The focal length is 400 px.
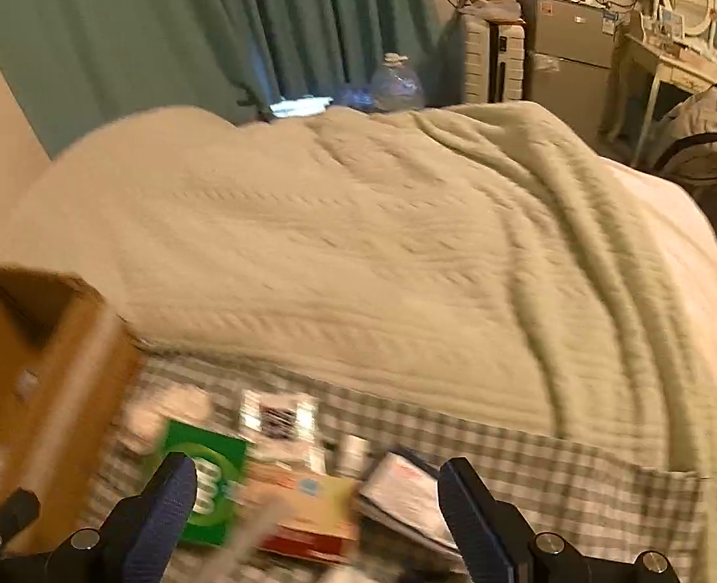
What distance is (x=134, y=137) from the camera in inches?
27.36

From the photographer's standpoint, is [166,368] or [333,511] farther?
[166,368]

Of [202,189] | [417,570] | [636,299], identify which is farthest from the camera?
[202,189]

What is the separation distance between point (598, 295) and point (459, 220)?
18.6 cm

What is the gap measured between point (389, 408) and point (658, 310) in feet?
1.04

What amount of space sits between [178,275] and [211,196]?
158 millimetres

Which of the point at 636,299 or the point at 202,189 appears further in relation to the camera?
the point at 202,189

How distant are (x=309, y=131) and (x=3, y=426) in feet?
2.21

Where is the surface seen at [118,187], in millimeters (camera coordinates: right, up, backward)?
(-414, 200, -607)

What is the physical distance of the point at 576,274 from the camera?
41.4cm

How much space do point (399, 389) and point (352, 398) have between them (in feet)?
0.14

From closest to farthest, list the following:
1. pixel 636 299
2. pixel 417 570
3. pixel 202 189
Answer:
pixel 417 570 < pixel 636 299 < pixel 202 189

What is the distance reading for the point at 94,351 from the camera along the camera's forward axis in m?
0.32

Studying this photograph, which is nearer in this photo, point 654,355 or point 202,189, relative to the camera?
point 654,355

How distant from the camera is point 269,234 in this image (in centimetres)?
50.2

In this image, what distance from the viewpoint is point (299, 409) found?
13.95 inches

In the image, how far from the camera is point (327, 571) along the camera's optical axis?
258 millimetres

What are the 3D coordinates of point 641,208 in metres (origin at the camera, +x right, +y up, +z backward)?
(0.403, 0.134, -0.461)

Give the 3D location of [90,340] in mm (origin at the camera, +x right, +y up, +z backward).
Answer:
(-245, -37, -309)

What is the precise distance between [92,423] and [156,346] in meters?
0.12

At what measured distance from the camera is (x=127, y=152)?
66.5 centimetres

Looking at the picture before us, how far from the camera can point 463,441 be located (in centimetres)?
31.9

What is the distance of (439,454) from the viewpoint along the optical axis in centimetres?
31.6
